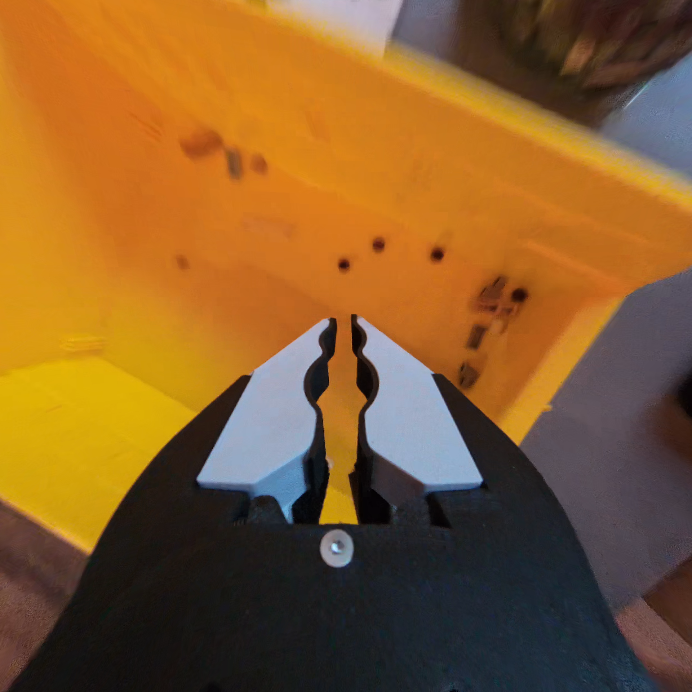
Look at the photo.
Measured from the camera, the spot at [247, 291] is 8.0 inches away.
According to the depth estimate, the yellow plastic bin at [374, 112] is 3.8 inches from the camera.
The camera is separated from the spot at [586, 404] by 7.1 inches.
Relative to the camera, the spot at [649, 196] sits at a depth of 3.0 inches.
